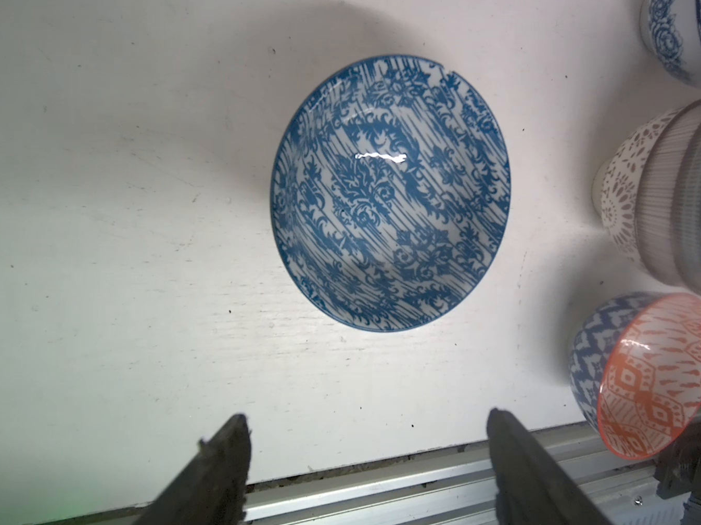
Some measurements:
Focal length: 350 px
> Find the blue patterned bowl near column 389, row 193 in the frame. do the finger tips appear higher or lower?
Lower.
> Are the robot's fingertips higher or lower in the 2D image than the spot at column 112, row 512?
Higher.
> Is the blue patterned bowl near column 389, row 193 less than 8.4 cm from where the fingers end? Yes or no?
No.
